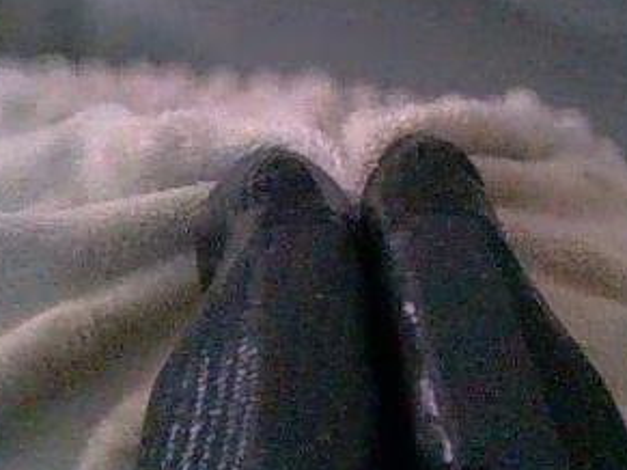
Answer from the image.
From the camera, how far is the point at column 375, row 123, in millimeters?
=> 113 mm from the camera.
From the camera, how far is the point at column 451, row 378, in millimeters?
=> 64 mm from the camera.
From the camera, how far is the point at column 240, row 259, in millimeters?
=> 73 mm from the camera.
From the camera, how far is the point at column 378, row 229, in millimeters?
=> 81 mm from the camera.
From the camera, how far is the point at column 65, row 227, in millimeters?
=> 106 mm from the camera.
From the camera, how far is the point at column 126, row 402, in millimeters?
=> 94 mm from the camera.
